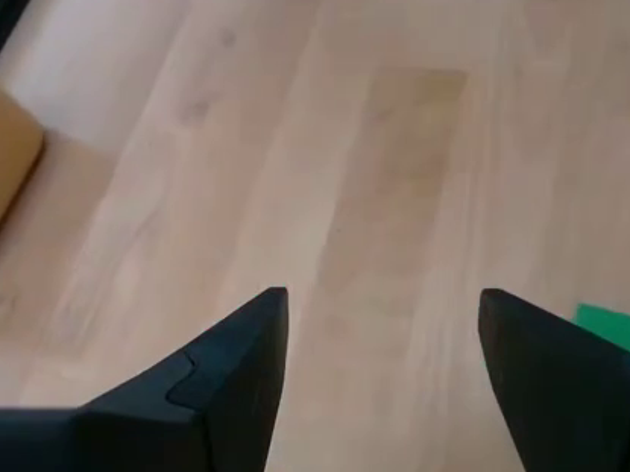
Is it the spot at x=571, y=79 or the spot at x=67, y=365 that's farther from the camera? the spot at x=67, y=365
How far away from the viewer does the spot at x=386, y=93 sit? 24.7cm
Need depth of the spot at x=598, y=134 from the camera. 20.4cm
